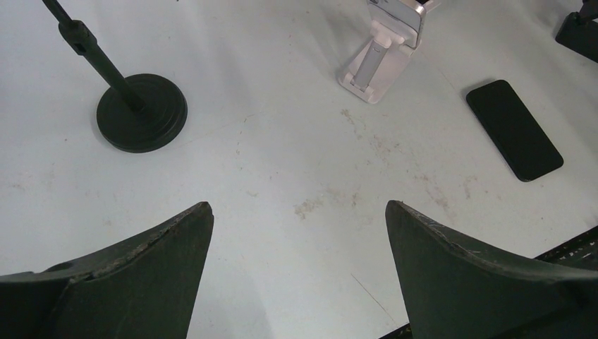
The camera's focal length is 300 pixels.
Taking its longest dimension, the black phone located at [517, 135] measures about 14.5 cm.
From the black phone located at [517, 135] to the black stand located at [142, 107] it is 50.7 cm.
